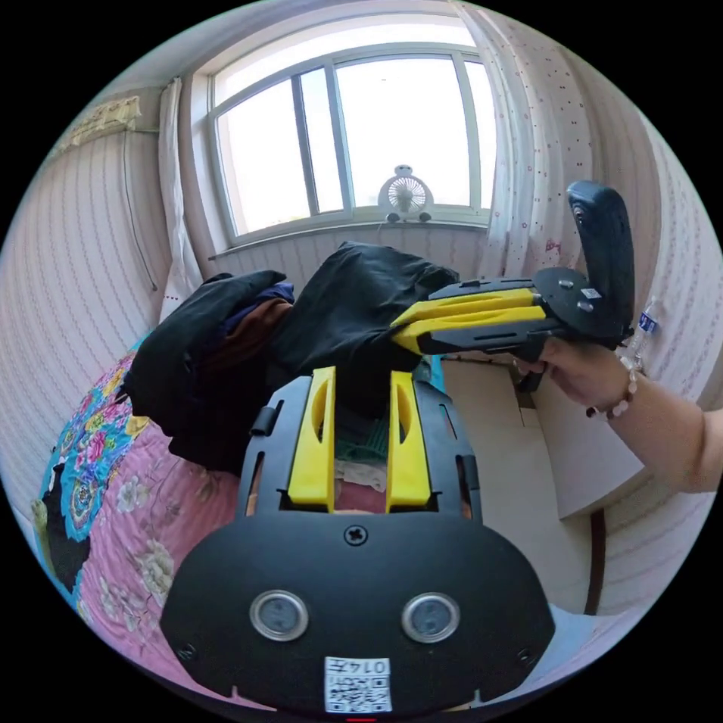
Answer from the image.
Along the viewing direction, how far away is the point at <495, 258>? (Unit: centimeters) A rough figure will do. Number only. 93
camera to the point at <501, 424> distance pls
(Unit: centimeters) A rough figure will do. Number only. 110
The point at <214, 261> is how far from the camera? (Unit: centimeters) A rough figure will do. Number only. 151
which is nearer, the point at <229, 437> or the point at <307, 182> point at <229, 437>
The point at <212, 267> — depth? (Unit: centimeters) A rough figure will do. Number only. 154
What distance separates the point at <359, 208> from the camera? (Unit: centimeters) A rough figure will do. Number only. 122
